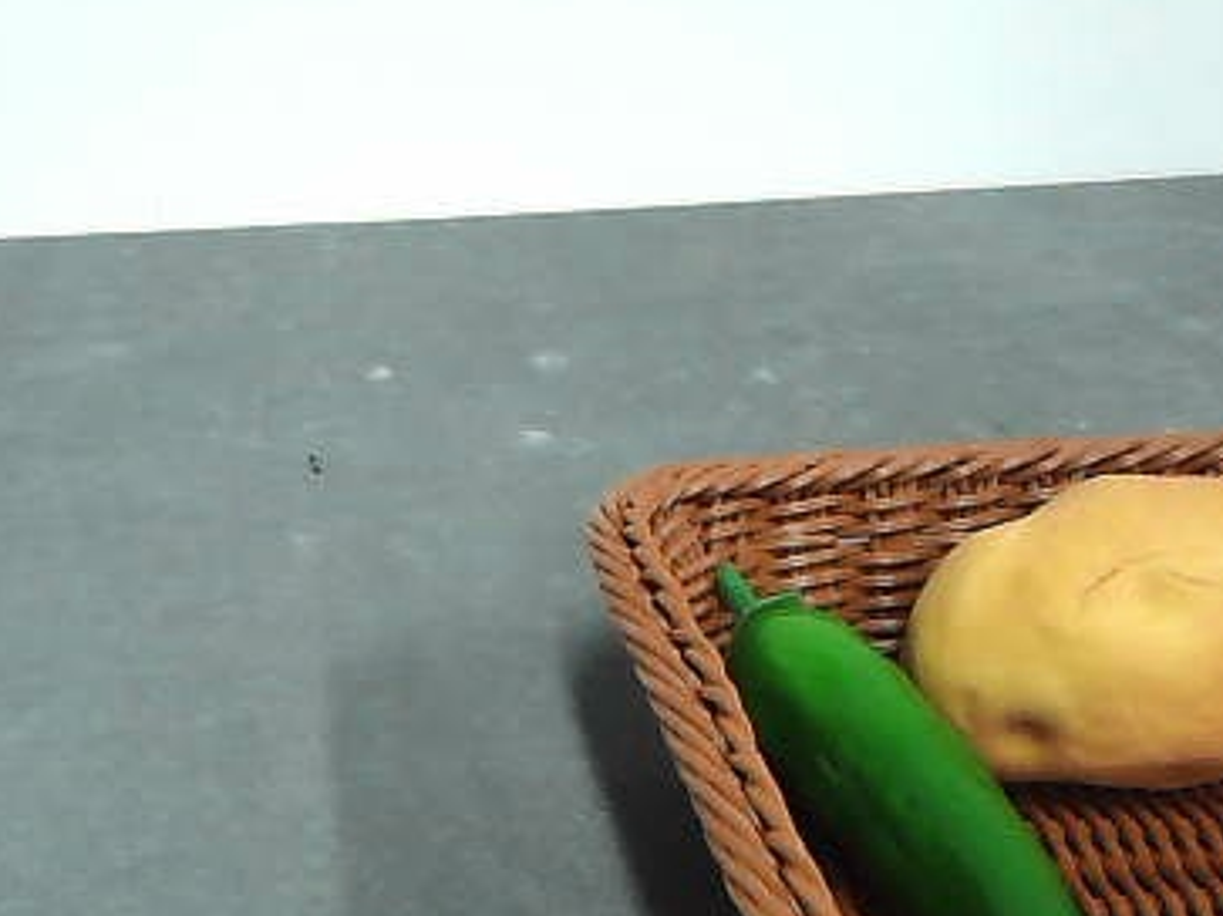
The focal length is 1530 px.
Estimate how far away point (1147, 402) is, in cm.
54.4
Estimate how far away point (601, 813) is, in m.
0.349
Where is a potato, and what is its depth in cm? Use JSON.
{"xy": [1140, 631], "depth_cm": 29.6}
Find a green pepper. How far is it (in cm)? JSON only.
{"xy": [877, 772], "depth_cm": 29.4}
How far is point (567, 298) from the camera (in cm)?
64.7
